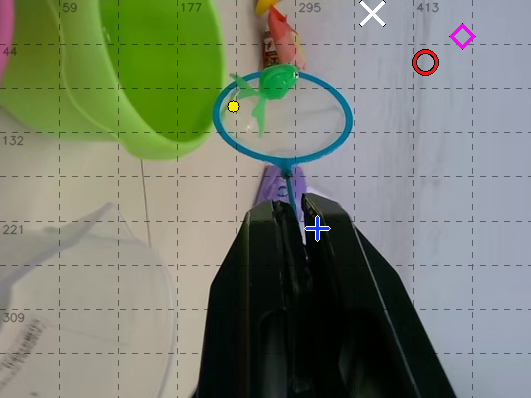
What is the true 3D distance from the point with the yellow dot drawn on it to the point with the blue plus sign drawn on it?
12.7 cm.
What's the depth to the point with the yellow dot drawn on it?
18.1 cm.
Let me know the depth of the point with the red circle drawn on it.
61.7 cm.
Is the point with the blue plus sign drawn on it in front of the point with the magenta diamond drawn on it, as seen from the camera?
Yes.
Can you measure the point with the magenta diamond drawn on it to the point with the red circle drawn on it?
7.2 cm.
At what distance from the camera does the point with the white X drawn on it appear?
61.6 cm.
